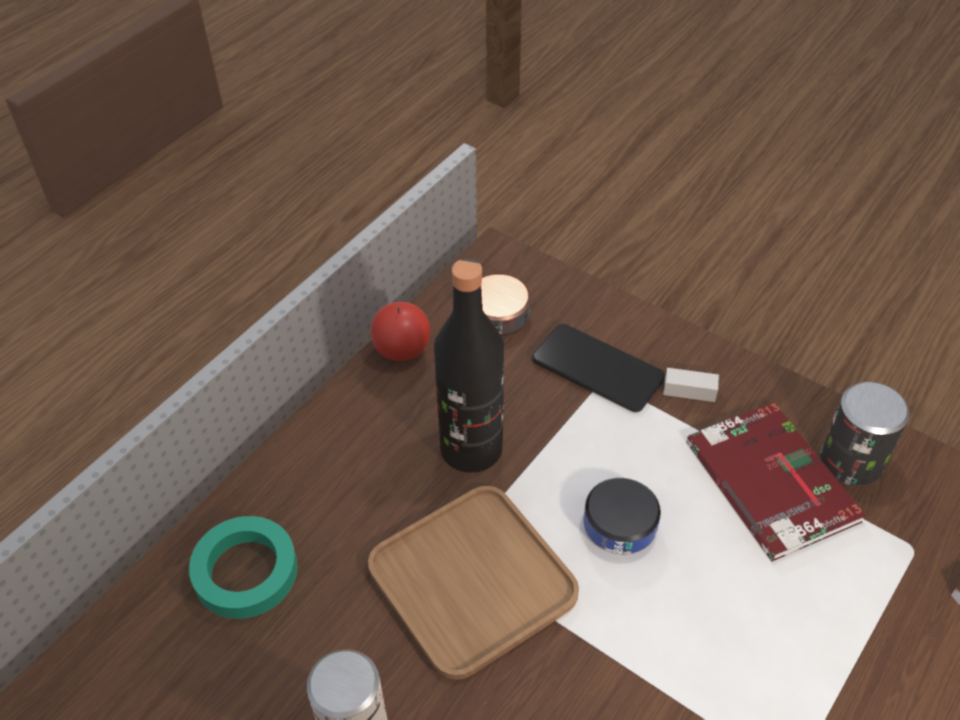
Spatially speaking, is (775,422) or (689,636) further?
(775,422)

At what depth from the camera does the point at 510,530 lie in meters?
1.199

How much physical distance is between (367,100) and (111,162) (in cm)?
68.4

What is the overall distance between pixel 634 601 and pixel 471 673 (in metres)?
0.195

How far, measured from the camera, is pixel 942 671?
1.089 m

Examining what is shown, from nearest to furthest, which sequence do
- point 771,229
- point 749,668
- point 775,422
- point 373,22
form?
point 749,668 < point 775,422 < point 771,229 < point 373,22

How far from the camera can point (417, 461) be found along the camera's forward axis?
4.161 ft

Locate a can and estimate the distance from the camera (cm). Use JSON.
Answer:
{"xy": [621, 515], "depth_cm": 117.3}

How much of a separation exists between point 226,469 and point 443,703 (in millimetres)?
422

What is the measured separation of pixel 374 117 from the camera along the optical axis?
2776 mm

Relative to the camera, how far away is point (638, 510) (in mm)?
1177

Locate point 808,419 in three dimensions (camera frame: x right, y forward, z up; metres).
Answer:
(0.407, 1.304, -0.074)

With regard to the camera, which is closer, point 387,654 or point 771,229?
point 387,654

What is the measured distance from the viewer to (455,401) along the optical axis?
1.159 meters

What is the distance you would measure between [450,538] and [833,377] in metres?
1.261

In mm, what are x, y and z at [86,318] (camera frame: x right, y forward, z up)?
(-862, 2310, 91)

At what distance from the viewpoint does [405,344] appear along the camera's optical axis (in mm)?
1326

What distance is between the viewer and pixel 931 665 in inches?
43.06
